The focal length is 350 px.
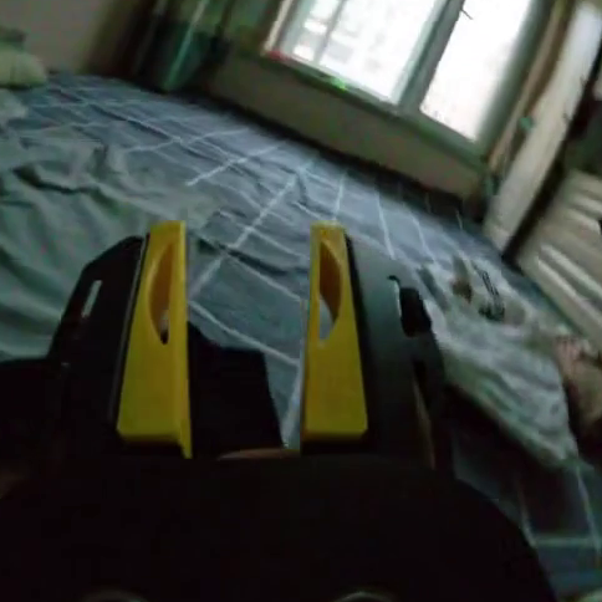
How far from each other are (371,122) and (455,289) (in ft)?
5.98

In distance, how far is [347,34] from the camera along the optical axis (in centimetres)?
239.5

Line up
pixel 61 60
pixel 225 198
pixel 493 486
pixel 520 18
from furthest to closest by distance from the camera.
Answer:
pixel 520 18, pixel 61 60, pixel 225 198, pixel 493 486

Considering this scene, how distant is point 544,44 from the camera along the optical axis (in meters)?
2.07

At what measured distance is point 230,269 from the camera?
0.79 metres

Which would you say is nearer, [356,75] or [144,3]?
[144,3]

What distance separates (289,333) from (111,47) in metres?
2.56

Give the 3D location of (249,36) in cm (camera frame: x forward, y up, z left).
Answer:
(218.7, 205.4, 37.3)

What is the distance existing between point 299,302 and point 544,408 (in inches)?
24.51

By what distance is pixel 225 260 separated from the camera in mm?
801

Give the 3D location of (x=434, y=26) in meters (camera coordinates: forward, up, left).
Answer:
(2.219, 2.214, -1.213)

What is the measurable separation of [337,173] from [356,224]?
834mm

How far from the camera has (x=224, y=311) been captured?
663 mm

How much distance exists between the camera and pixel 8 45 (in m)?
0.85

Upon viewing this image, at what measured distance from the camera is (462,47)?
7.495ft

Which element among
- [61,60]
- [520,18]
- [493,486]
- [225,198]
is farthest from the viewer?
[520,18]

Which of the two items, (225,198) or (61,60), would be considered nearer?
(225,198)

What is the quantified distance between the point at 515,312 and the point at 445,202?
187.1cm

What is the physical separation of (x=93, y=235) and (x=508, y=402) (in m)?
0.92

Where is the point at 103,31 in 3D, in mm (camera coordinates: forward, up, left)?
(1665, 1815, 1362)

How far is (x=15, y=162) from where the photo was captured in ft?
2.07

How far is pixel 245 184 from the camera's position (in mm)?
1266

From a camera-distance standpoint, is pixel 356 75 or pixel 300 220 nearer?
pixel 300 220
